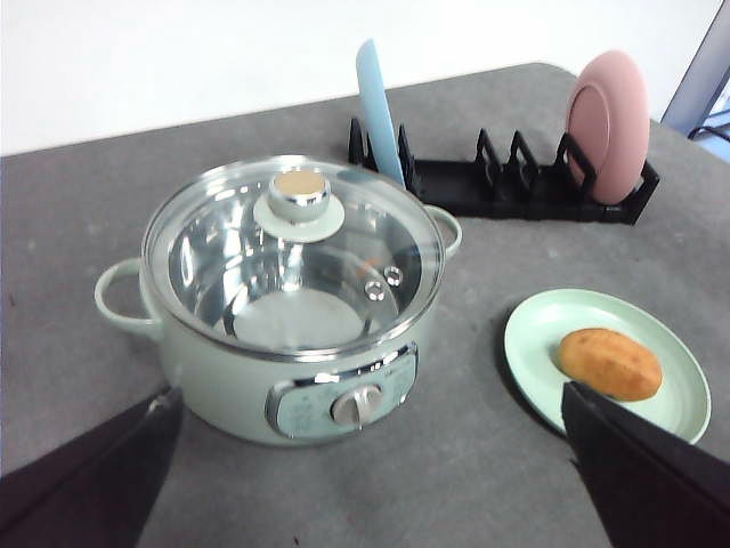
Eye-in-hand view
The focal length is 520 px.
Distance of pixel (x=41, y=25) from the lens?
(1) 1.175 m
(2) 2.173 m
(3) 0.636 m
3
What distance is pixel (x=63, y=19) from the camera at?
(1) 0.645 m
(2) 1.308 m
1
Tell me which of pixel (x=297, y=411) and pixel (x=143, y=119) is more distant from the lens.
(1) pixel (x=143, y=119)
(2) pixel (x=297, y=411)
1
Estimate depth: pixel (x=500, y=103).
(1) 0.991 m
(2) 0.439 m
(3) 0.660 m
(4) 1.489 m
1
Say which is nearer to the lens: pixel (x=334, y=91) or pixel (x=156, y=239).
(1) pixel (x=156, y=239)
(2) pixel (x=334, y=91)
1
